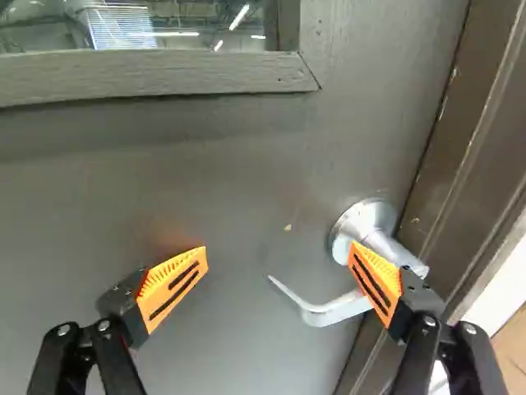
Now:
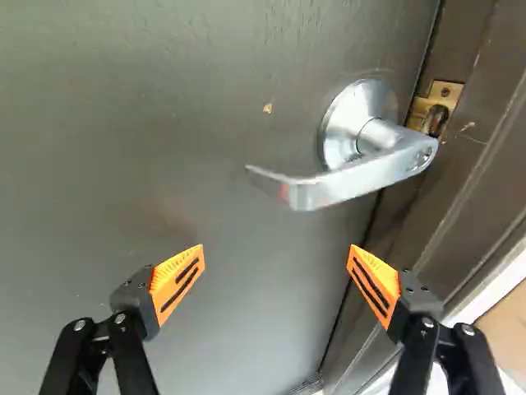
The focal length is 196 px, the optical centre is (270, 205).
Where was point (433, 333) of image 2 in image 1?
on the gripper
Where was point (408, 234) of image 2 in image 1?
hidden
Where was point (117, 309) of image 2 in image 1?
on the gripper
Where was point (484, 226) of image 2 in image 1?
[434, 291]
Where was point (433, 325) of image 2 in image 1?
on the gripper
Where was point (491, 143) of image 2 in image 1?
[431, 234]
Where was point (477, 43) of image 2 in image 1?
[417, 169]
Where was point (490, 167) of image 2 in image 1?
[433, 249]
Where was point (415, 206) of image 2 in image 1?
hidden
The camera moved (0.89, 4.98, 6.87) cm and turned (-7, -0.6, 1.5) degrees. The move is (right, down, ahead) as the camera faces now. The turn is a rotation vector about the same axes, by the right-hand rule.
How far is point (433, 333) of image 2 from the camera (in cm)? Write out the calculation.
Match in image 1: it moves with the camera, so can't triangulate
Estimated depth ≈ 9.7 cm
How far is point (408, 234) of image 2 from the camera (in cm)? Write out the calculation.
Match in image 1: hidden, so can't triangulate
Estimated depth ≈ 23.7 cm
